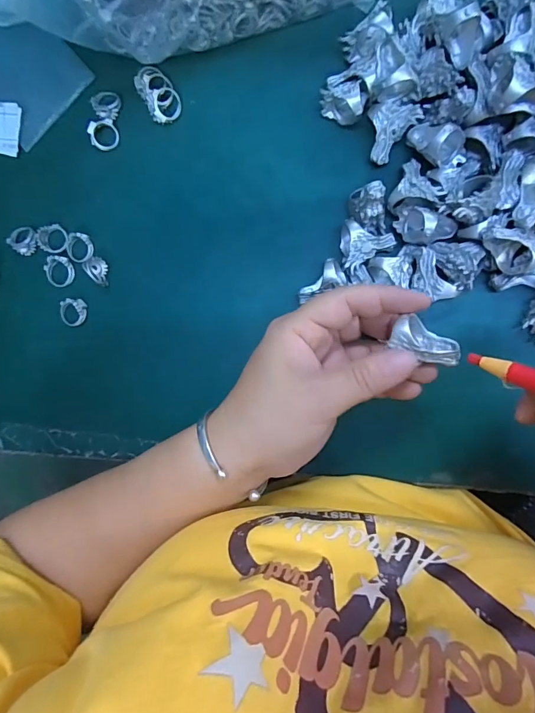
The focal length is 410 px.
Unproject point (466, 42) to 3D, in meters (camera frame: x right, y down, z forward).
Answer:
(0.124, -0.197, 0.258)

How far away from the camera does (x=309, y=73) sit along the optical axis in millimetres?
290

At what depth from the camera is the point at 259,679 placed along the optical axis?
14.1 cm

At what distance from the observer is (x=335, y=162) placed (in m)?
0.291

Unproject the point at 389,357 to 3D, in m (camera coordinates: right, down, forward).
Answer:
(0.061, 0.001, 0.206)

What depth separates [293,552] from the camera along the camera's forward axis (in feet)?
0.642

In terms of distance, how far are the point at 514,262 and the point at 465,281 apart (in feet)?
0.127

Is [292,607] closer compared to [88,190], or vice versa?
[292,607]

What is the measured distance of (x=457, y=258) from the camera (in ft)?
0.870

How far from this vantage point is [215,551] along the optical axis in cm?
19.8

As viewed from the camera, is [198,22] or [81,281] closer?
[198,22]

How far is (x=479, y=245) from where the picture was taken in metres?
0.261

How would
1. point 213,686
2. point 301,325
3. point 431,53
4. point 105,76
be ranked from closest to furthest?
point 213,686
point 301,325
point 431,53
point 105,76

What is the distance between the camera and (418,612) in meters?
0.184

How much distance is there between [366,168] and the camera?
28.7 centimetres

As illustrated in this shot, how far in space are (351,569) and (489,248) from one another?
8.13 inches

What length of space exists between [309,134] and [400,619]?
297 millimetres

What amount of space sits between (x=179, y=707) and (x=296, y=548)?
84mm

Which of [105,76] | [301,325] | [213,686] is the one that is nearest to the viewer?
[213,686]

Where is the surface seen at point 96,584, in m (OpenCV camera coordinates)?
(-0.096, 0.128, 0.231)

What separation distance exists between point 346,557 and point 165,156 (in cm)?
29.6

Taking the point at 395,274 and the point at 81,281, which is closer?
the point at 395,274

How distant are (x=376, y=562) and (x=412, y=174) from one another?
23.8cm
